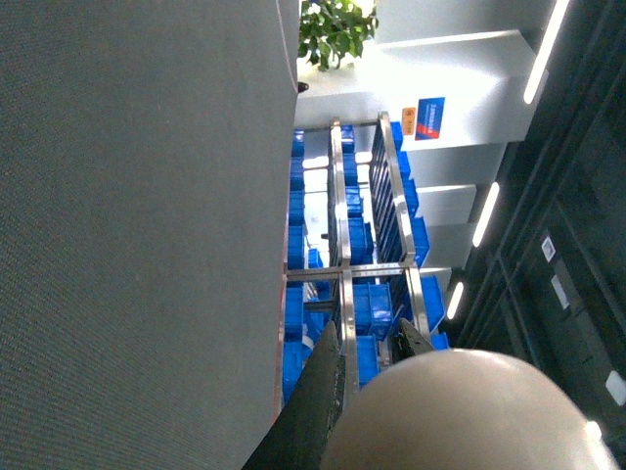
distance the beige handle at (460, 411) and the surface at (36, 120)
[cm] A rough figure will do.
I get 23 cm.
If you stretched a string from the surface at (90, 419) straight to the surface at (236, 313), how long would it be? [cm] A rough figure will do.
Somewhere around 28 cm.
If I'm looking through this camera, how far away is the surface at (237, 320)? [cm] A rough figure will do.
Approximately 50 cm.
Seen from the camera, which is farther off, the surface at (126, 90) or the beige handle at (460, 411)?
The surface at (126, 90) is farther.
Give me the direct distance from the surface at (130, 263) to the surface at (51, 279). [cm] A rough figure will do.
It comes to 7 cm.
